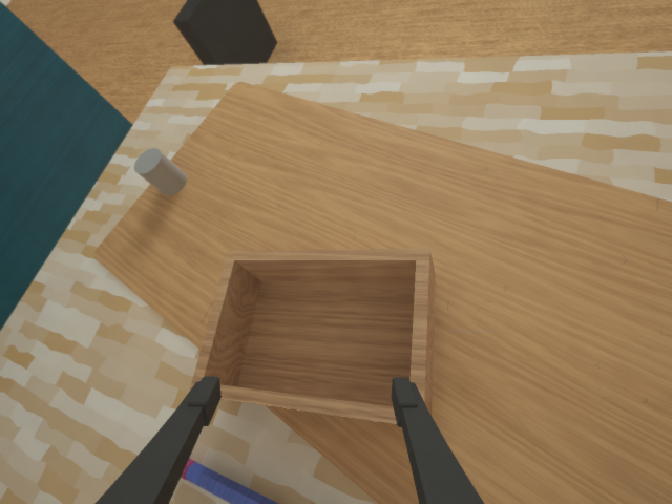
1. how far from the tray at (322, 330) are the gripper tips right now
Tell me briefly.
The fingertips are 3.9 in from the tray.
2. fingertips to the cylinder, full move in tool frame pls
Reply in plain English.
5.3 in left, 2.3 in up and 8.0 in forward in the hand's frame.
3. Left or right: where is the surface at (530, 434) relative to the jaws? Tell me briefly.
Pretty sure it's right.
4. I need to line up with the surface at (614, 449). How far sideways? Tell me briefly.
Best guess: 5.4 in right.
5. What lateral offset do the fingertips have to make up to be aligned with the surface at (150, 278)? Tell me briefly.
Estimate: 5.4 in left.
